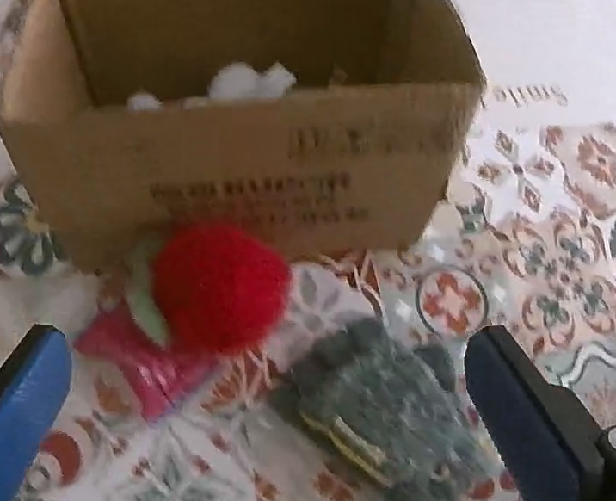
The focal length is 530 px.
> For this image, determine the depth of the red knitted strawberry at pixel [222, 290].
10 inches
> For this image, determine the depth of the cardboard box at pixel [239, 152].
10 inches
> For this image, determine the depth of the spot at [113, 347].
11 inches
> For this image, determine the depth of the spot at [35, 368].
4 inches
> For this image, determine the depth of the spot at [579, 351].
13 inches
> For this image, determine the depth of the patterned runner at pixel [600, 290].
14 inches
